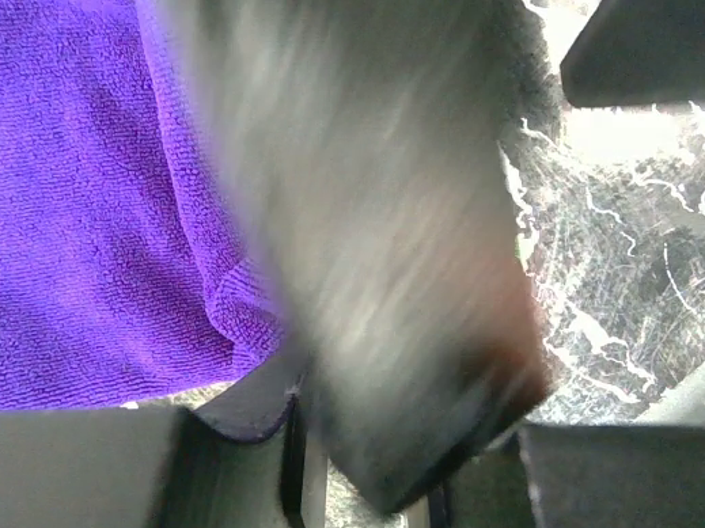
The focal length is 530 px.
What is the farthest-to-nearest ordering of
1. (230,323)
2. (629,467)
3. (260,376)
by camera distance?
(230,323)
(260,376)
(629,467)

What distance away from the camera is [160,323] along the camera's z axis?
155mm

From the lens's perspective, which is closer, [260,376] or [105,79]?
[260,376]

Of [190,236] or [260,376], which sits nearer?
[260,376]

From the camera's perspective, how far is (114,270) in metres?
0.153

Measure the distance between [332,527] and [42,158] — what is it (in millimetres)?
148

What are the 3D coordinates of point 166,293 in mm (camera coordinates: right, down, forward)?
(-54, 9, 156)

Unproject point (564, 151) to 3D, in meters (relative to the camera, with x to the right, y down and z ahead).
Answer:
(0.068, -0.036, 0.167)

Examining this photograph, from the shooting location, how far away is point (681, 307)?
17.9cm

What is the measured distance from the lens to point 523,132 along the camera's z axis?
6.50 inches

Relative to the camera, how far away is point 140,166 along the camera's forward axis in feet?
0.496

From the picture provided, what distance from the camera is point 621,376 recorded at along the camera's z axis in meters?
0.182

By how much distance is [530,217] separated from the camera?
6.69 inches

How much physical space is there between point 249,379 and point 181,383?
0.239ft

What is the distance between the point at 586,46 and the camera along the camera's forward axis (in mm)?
135

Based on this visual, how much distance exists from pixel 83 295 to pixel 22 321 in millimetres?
20

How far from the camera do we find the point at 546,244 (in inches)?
6.77

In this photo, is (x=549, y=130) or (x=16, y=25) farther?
(x=549, y=130)

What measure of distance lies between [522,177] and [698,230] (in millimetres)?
66

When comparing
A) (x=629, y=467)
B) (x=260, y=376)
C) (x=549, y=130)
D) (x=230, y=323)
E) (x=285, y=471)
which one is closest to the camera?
(x=629, y=467)

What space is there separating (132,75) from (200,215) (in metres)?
0.046

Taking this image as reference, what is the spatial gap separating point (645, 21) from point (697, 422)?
14.7 centimetres

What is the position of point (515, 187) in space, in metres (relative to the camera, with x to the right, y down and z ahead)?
(0.052, -0.024, 0.168)
